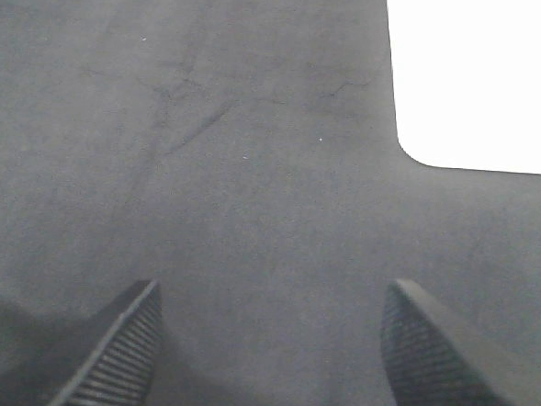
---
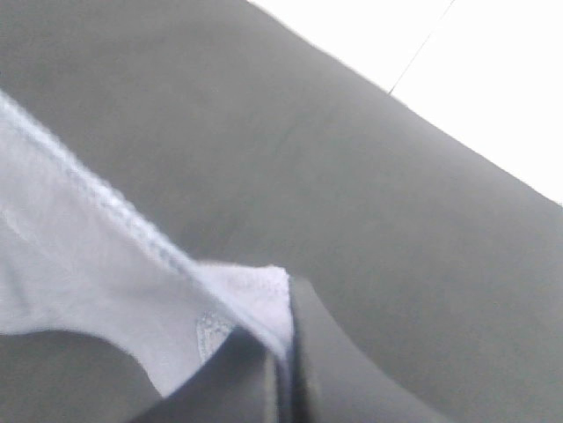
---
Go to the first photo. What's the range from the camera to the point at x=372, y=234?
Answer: 36.5 cm
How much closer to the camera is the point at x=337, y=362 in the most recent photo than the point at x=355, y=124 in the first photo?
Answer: 35.0 cm
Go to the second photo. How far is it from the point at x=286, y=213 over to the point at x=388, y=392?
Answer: 27.5 cm
